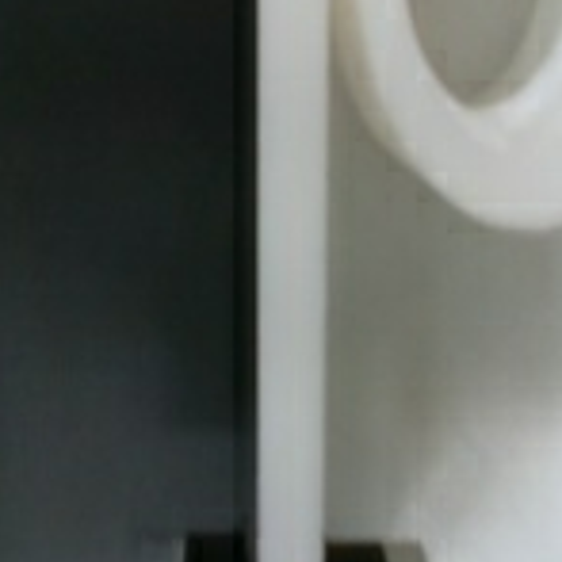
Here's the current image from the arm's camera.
3D dist the surface at (368,246) to the surface at (70,288) = 5.0 cm
the surface at (368,246) depth from viewpoint = 8.0 cm
distance camera to the surface at (70,288) = 9.8 cm
viewer distance to the surface at (479,537) = 8.5 cm
depth reading for the surface at (403,365) = 8.2 cm
the surface at (166,391)–the surface at (403,365) distance = 4.0 cm
range to the surface at (151,281) = 9.8 cm
the surface at (166,391) camera depth = 10.0 cm
